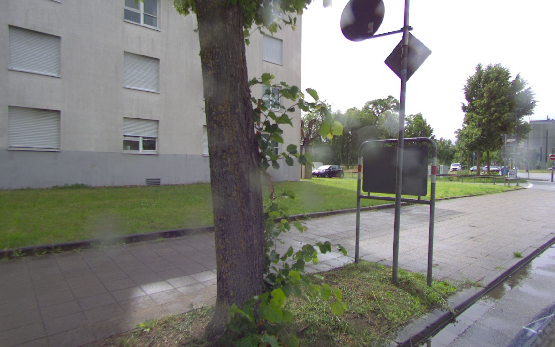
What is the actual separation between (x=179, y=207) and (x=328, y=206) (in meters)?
3.95

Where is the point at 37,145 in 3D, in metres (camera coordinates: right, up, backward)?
(-8.80, 0.99, -11.73)

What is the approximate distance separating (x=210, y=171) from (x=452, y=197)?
11.1 m

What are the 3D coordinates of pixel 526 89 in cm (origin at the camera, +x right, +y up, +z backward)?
(2357, 761, -3094)

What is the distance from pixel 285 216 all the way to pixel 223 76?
543cm

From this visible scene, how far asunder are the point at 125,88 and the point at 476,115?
111 feet

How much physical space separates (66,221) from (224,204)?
3.95 metres

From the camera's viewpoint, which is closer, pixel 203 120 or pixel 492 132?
pixel 203 120

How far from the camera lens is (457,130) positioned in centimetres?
3414

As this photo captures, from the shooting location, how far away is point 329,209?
8.71 m

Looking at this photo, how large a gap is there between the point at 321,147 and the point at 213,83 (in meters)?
59.1

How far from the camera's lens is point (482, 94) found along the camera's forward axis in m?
33.7

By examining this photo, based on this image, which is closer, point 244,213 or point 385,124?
point 244,213

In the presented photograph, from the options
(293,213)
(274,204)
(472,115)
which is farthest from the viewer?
(472,115)

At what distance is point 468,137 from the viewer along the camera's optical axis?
34699 millimetres

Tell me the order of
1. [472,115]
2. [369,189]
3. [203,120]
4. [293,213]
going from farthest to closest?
[472,115] > [203,120] > [293,213] > [369,189]

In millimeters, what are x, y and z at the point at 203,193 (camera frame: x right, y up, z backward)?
(-2605, -686, -11344)

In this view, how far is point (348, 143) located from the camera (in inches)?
2071

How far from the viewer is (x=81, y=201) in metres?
8.61

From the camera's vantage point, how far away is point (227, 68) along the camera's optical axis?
2.33 meters

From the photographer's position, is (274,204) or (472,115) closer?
(274,204)

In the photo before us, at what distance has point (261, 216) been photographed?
736cm

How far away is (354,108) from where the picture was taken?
209ft
